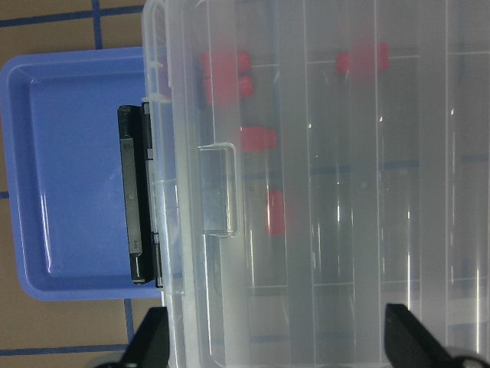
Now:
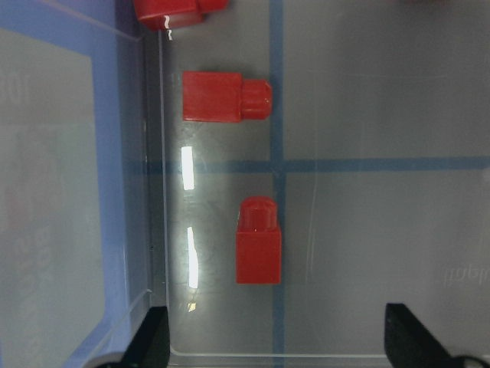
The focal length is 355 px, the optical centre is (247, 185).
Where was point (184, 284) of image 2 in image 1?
[235, 245]
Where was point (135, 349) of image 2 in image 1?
on the gripper
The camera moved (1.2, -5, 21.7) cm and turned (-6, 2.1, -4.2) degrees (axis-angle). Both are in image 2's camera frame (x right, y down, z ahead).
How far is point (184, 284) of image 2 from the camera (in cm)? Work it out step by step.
In image 1: (235, 245)
Lens distortion: small
Without the rotation = (235, 245) rotated by (6, -2.1, 4.2) degrees = (219, 206)
Shift in y = 206 − 284 = -78 px
Pixels from centre = 206 − 185 = 21 px
Depth = (focal length × move down − pixels from centre × move ahead) ÷ shift = (355 × (-5) − 21 × 21.7) ÷ (-78) = (-1775 − 455.7) ÷ (-78) = -2230.7 ÷ (-78) = 28.6 cm
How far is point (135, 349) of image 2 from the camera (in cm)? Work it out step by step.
In image 1: it moves with the camera, so can't triangulate
Estimated depth ≈ 11.4 cm
